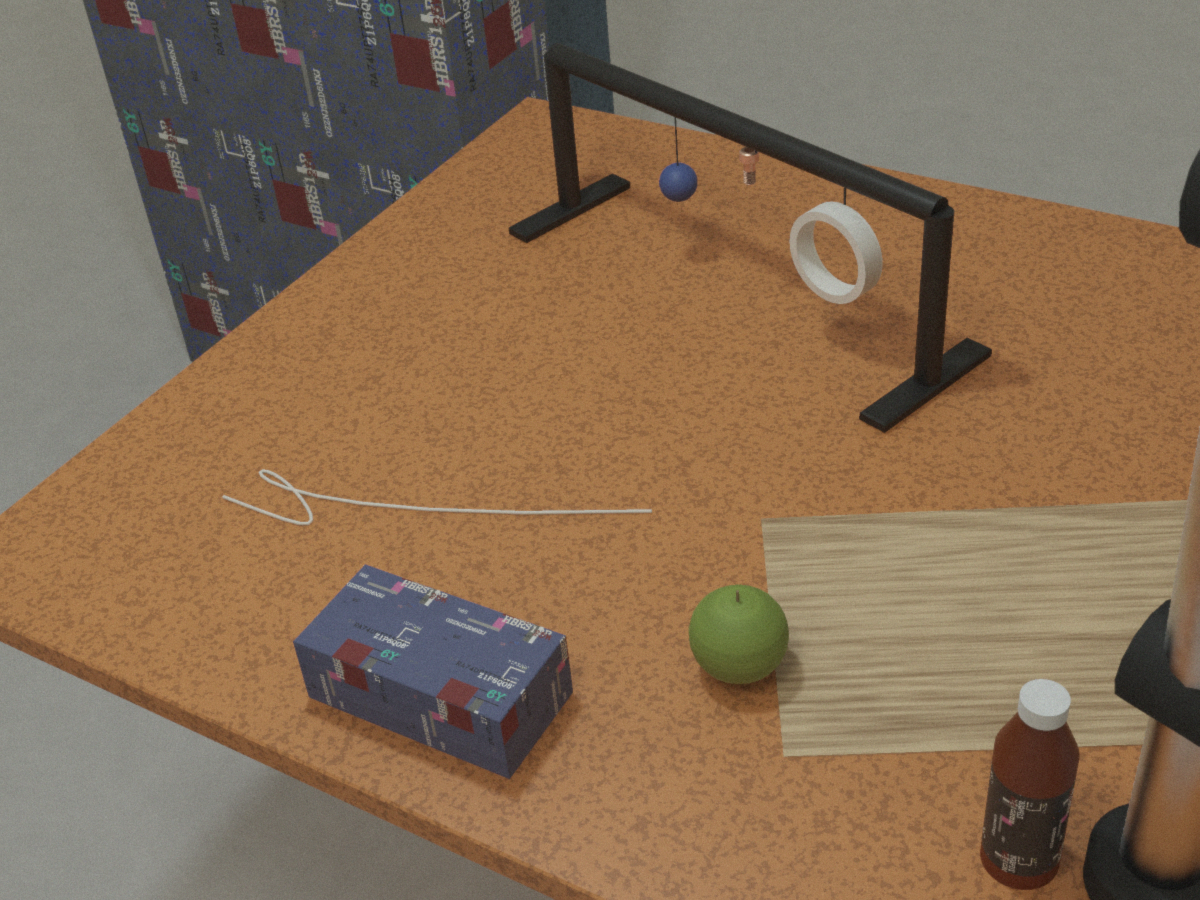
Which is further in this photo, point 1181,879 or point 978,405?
point 978,405

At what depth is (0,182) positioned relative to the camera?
373.3 cm

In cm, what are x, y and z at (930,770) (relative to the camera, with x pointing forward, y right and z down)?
(109.9, 23.7, 23.0)

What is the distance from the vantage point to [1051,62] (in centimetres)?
381.1

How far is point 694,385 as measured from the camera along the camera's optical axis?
1477 mm

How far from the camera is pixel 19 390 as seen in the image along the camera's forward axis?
303.6 centimetres

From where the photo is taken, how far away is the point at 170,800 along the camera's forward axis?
2204 mm

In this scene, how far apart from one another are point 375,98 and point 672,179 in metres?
0.955

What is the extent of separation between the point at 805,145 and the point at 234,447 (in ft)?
1.987

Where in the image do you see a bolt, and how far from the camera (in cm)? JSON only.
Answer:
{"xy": [749, 164], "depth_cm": 147.3}

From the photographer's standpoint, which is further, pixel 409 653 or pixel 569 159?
pixel 569 159

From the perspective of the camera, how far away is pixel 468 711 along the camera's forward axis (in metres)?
1.093

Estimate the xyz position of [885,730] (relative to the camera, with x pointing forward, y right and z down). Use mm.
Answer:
(1128, 210, 207)

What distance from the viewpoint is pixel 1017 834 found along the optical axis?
0.983m

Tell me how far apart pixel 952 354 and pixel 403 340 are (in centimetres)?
55.0

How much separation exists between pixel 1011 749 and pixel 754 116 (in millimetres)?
2929

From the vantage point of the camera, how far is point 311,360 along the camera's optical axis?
155.8 centimetres
